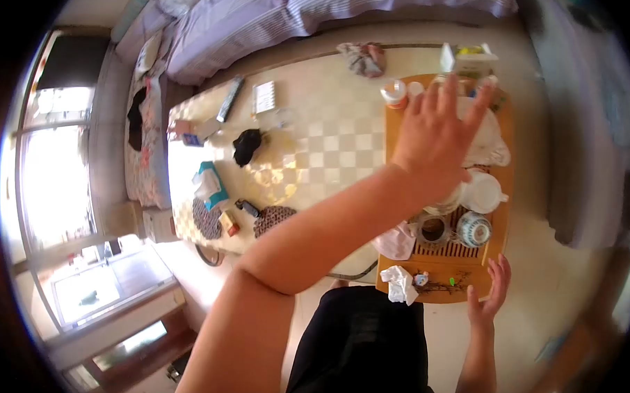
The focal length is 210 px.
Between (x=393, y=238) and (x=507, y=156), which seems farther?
(x=393, y=238)

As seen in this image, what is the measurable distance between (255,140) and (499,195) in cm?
65.9

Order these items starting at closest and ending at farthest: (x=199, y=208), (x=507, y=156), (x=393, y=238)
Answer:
1. (x=507, y=156)
2. (x=393, y=238)
3. (x=199, y=208)

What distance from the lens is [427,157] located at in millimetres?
170

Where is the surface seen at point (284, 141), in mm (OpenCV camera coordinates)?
(-94, -166, 633)

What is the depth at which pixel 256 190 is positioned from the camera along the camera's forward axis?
70.5cm

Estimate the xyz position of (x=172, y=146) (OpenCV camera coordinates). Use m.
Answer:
(-0.746, -0.255, 0.902)

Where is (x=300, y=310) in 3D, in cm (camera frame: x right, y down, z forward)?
(-10.8, 76.7, 128.5)

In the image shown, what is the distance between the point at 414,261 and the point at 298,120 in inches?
19.92

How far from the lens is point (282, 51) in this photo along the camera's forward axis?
3.423 feet

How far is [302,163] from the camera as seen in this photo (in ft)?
2.050

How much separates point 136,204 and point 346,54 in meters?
1.935

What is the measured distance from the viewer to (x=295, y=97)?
1.945ft

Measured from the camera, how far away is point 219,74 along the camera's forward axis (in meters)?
1.185

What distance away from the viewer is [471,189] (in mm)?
317

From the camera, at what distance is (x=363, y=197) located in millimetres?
187

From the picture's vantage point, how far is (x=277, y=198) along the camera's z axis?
675mm

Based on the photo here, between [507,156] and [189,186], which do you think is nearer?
[507,156]

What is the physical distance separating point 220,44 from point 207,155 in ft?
2.224

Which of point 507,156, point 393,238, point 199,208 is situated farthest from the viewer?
point 199,208

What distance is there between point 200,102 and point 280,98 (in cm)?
46.4

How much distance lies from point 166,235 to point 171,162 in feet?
2.344
